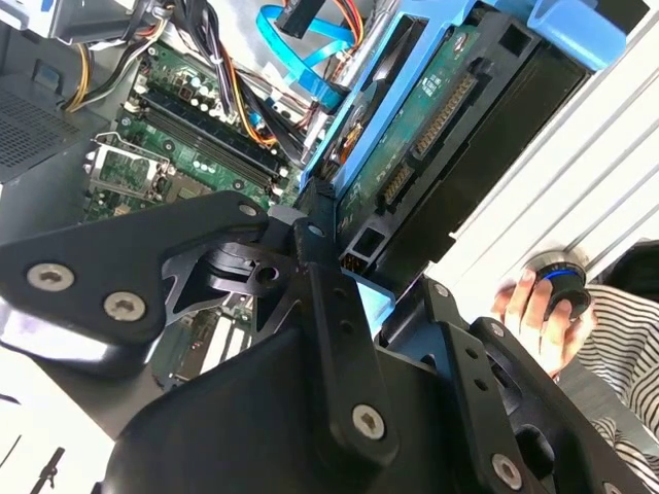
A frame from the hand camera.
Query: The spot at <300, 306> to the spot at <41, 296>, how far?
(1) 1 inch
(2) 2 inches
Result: (2)
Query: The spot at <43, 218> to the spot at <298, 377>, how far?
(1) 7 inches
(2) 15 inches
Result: (2)
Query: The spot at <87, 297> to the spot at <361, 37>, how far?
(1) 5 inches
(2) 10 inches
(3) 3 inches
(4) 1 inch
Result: (2)
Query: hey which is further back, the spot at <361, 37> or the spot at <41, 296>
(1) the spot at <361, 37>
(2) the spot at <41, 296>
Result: (1)
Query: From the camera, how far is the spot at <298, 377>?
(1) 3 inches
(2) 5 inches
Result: (1)
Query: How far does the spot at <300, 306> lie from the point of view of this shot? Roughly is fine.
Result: 4 inches.
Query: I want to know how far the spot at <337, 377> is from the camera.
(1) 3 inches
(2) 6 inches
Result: (1)
